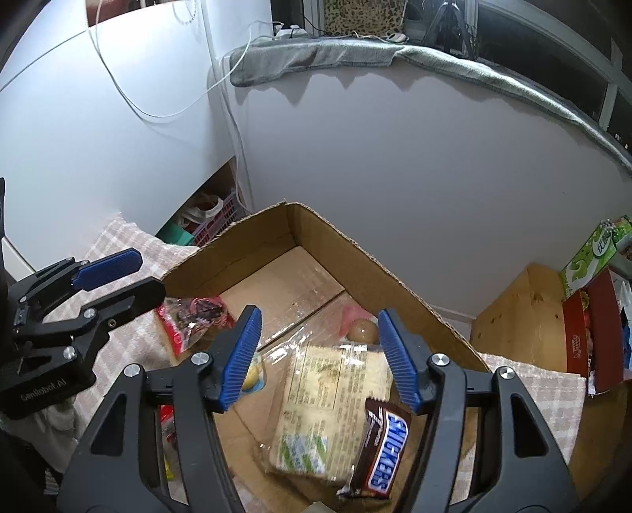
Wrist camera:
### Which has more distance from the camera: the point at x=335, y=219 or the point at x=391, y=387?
the point at x=335, y=219

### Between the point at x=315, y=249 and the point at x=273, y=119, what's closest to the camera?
the point at x=315, y=249

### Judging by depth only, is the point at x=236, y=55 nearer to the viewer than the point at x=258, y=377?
no

